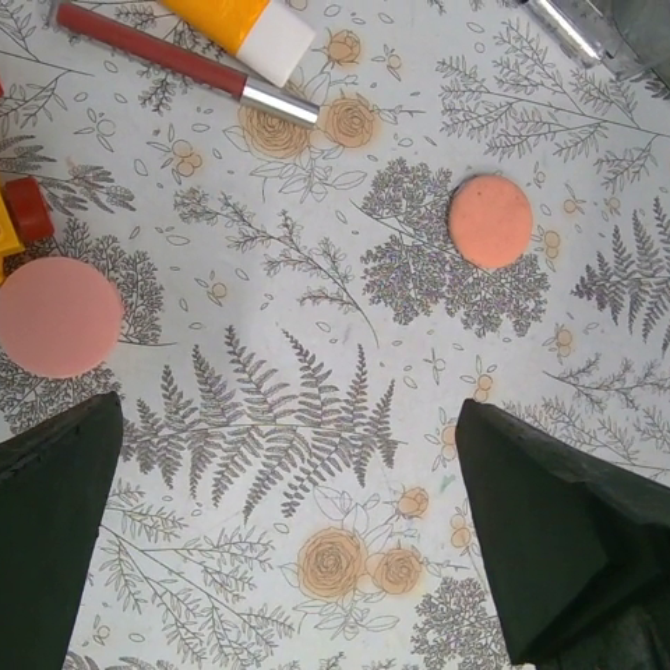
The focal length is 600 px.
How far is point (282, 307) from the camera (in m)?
0.31
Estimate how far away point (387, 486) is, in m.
0.33
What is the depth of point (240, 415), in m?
0.31
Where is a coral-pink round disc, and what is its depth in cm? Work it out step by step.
Position in the image: (57, 303)
Opposite edges: (38, 374), (76, 260)
Size in pixels = sqrt((76 - 38)**2 + (374 - 260)**2) = 120 px
Real size ~ 5.4 cm
Depth = focal length * real size / size in pixels = 600 * 5.4 / 120 = 27.0 cm
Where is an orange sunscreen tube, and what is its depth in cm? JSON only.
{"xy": [258, 31], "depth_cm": 28.5}
